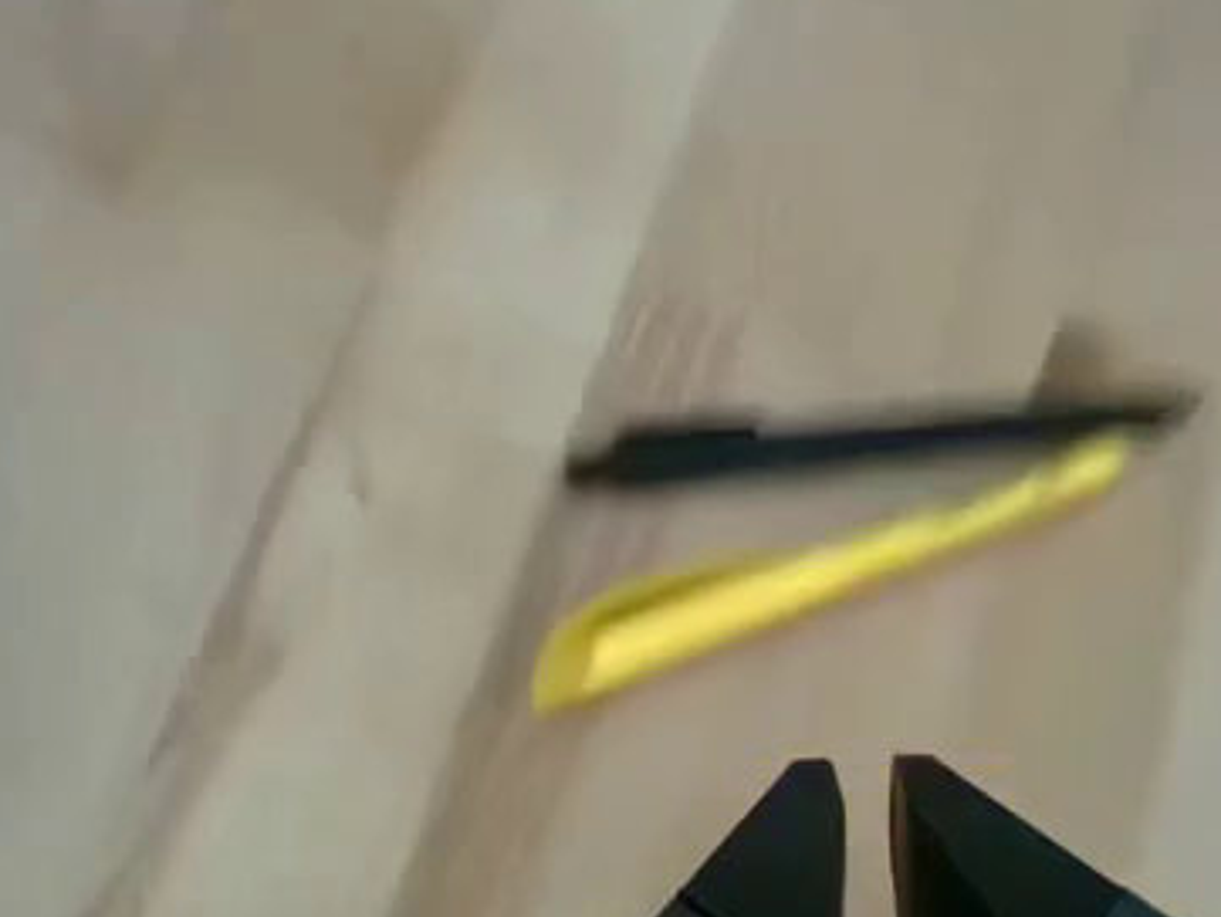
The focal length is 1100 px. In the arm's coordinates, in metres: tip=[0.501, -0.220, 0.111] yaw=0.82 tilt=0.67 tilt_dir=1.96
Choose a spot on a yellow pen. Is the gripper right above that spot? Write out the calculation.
Yellow pen: pixel (830, 580)
Spot straight below the gripper: (640, 837)
Gap right in the image ≈ 0.035 m
Gap up in the image ≈ 0.049 m
Image right, in the arm's axes = (cos(yaw), sin(yaw)) = (cos(0.82), sin(0.82)) = (0.682, 0.731)
Image up, in the arm's axes = (-sin(yaw), cos(yaw)) = (-0.731, 0.682)
Move = gap right × image right + gap up × image up = 0.035 × (0.682, 0.731) + 0.049 × (-0.731, 0.682) = (-0.012, 0.059) m
New position = tip + move = (0.501, -0.220) + (-0.012, 0.059) = (0.489, -0.161) m
Length of the move = √((-0.012)² + 0.059²) = 0.060 m
Lined up (within 0.02 m)? 0.060 ≥ 0.02, so no
